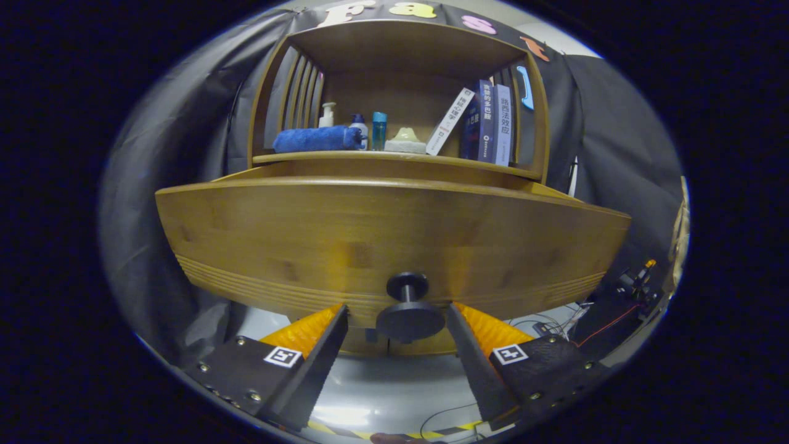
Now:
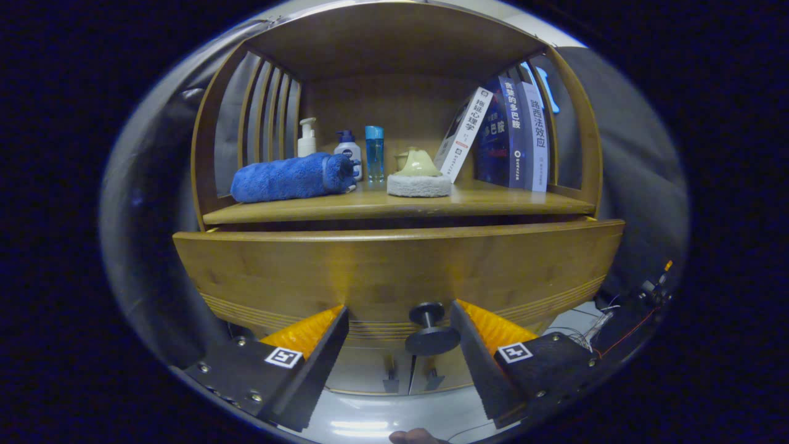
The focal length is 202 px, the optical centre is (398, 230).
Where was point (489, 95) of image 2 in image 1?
[471, 94]
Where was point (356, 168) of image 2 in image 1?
[363, 141]
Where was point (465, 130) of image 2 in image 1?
[448, 119]
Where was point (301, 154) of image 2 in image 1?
[326, 126]
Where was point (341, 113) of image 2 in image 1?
[356, 100]
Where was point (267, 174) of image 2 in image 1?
[305, 135]
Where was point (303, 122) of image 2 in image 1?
[325, 105]
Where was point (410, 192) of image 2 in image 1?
[398, 149]
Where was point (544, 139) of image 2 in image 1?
[508, 128]
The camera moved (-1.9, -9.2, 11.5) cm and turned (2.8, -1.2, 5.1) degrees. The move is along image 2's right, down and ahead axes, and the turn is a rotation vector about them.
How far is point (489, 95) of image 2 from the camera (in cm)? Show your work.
Match in image 1: (471, 94)
Lens distortion: too large to triangulate
Depth ≈ 28.1 cm
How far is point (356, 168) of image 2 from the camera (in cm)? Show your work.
Match in image 1: (363, 141)
Lens distortion: too large to triangulate
Depth ≈ 42.8 cm
